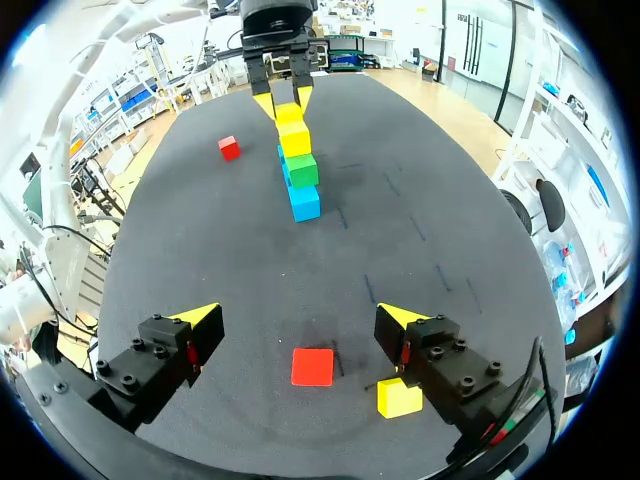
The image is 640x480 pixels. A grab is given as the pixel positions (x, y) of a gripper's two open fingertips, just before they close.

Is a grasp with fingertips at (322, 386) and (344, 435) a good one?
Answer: No

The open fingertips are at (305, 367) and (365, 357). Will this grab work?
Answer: No

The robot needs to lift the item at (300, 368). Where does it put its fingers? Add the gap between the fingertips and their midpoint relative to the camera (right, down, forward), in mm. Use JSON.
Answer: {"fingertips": [[284, 364], [345, 365]], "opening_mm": 51, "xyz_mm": [6, 112, 152]}

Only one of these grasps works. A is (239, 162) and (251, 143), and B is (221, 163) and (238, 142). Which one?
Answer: B

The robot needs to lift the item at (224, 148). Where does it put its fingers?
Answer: [[217, 157], [244, 146]]

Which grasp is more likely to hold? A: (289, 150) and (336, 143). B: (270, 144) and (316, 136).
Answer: B

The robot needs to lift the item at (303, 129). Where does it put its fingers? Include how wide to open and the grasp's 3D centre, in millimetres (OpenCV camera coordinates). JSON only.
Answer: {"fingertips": [[273, 157], [319, 148]], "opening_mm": 52, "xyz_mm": [-12, -91, 225]}

